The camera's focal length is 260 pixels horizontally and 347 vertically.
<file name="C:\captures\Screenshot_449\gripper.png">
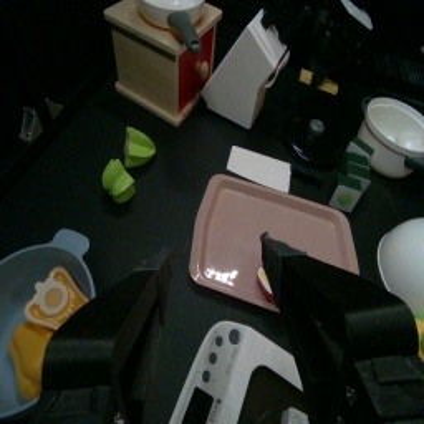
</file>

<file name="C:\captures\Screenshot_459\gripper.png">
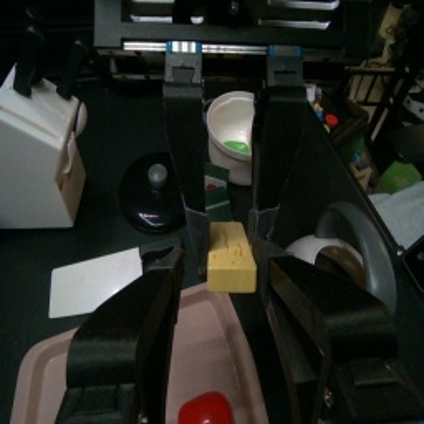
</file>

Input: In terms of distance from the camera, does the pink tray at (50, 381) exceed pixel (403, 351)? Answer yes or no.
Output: No.
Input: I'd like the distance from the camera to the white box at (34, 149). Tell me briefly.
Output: About 0.267 m from the camera.
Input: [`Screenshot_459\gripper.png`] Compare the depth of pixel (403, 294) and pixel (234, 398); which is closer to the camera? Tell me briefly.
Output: Should be pixel (234, 398).
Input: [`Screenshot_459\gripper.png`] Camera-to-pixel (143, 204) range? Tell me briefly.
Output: 0.363 m or so.
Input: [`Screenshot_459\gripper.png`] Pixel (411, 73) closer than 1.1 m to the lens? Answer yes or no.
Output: No.
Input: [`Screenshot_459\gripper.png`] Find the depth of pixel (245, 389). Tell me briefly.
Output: 0.260 m from the camera.
